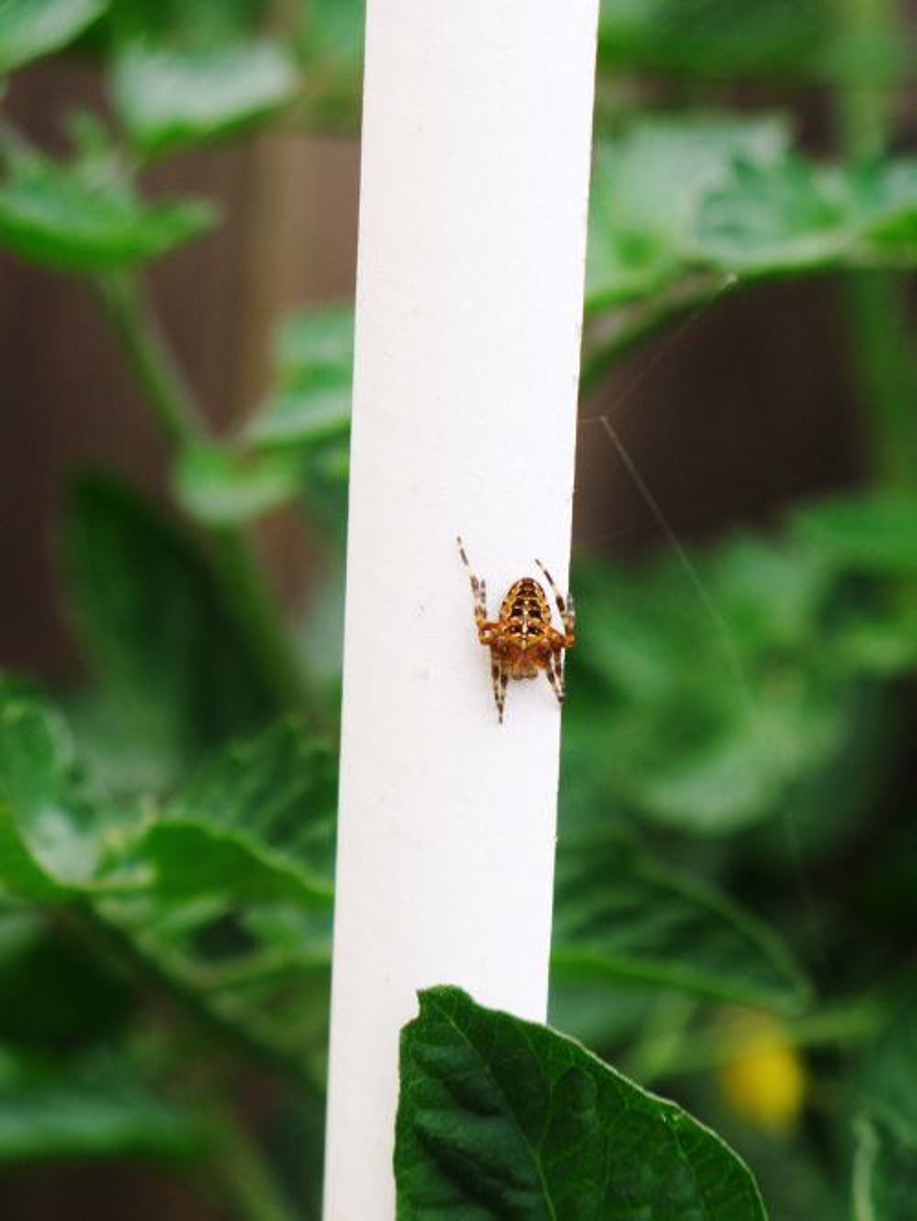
As the crow flies, the spider at (523, 633) to the green leaf at (545, 1130) is 4.2 centimetres.
Measured end to end, the spider at (523, 633) is approximately 1.6 centimetres.
The distance from the camera to the spider at (523, 633) is 21.7 centimetres.
The range from the camera to the green leaf at (545, 1130) is 21.3 centimetres.
